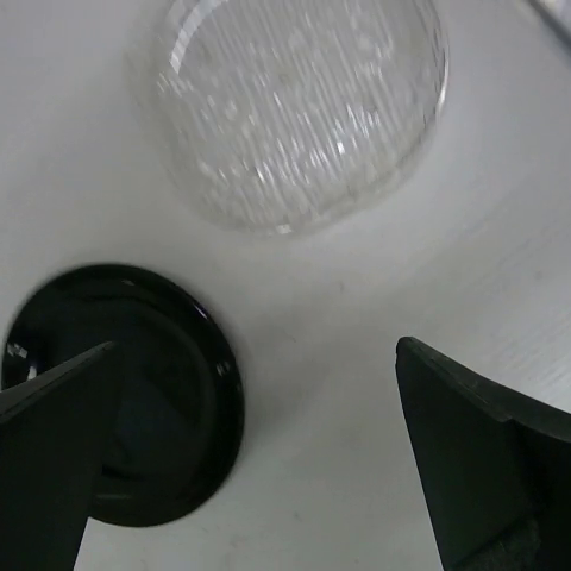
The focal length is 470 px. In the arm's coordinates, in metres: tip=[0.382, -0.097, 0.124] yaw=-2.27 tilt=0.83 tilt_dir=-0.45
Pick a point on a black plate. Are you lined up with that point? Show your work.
Black plate: at (171, 455)
Going straight down, the gripper lands at: (315, 313)
Offset right in the image ≈ -0.079 m
Offset up in the image ≈ -0.080 m
Image right, in the arm's axes = (cos(yaw), sin(yaw)) = (cos(-2.27), sin(-2.27)) = (-0.644, -0.765)
Image up, in the arm's axes = (-sin(yaw), cos(yaw)) = (0.765, -0.644)
Move = offset right * image right + offset up * image up = -0.079 * (-0.644, -0.765) + (-0.080) * (0.765, -0.644) = (-0.010, 0.112) m
New position = tip + move = (0.382, -0.097) + (-0.010, 0.112) = (0.372, 0.015) m
Distance to move = sqrt((-0.010)^2 + 0.112^2) = 0.112 m
Lined up (within 0.02 m)? 0.112 >= 0.02, so no
